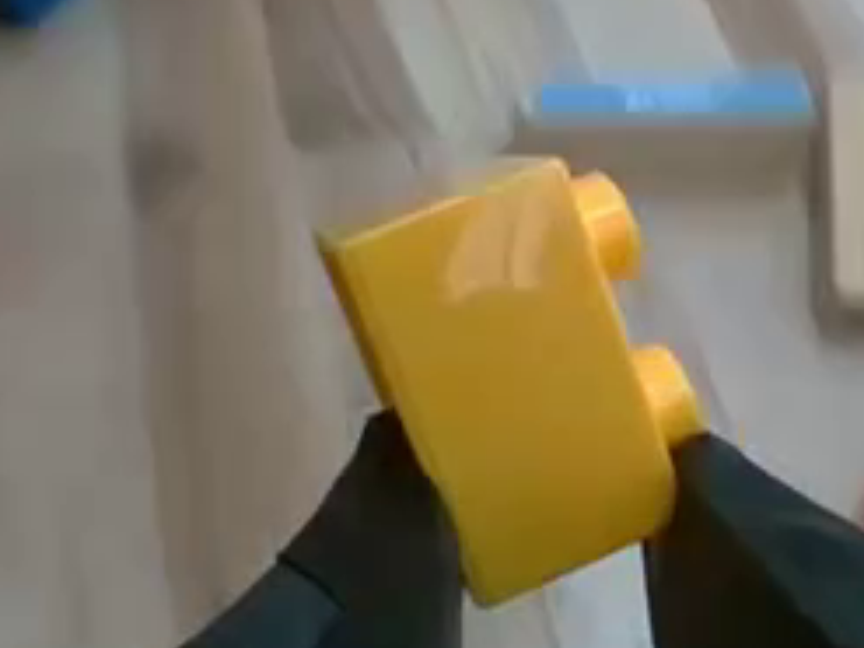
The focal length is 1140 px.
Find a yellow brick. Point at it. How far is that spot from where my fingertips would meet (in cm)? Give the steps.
Where the fingertips would meet: pixel (562, 466), depth ≈ 10.9 cm
Yellow brick: pixel (501, 355), depth ≈ 8.8 cm
Forward = object depth − fingertip depth = 8.8 − 10.9 = -2.1 cm
Right of the fingertips ≈ -0.7 cm
Down from the fingertips ≈ -1.2 cm
Straight-line distance = √(forward² + right² + down²) = √((-2.1)² + (-0.7)² + (-1.2)²) = 2.5 cm
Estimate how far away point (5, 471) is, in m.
0.25
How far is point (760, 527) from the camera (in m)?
0.08
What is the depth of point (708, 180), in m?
0.30
